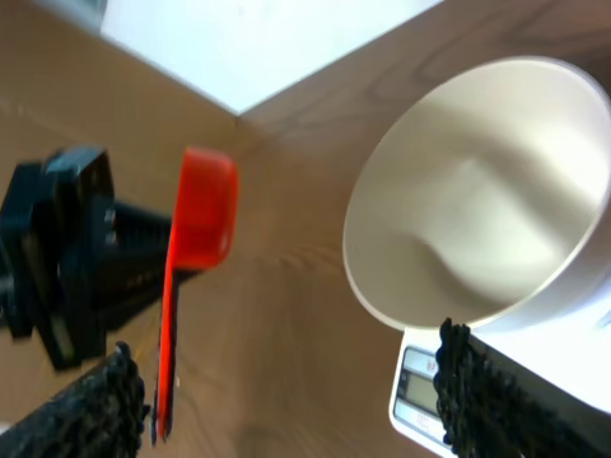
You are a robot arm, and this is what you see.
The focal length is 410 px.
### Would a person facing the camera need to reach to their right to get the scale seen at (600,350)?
No

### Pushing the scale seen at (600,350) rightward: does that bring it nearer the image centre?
No

